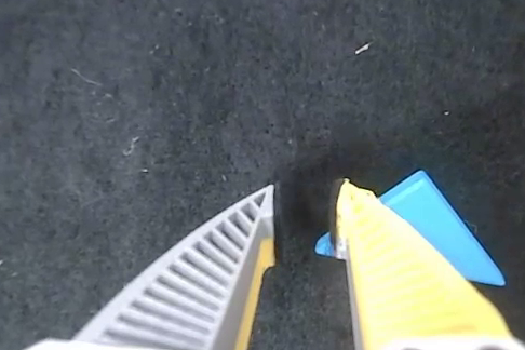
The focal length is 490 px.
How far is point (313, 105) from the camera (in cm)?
12.7
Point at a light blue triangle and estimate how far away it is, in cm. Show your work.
Position in the image: (435, 224)
Edges: (400, 182), (476, 281)
Size in pixels = sqrt((476 - 400)**2 + (281 - 182)**2) = 125 px
Actual size ~ 3.2 cm
Depth = focal length * actual size / size in pixels = 490 * 3.2 / 125 = 12.5 cm
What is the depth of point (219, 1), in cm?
12.4
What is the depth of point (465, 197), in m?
0.130
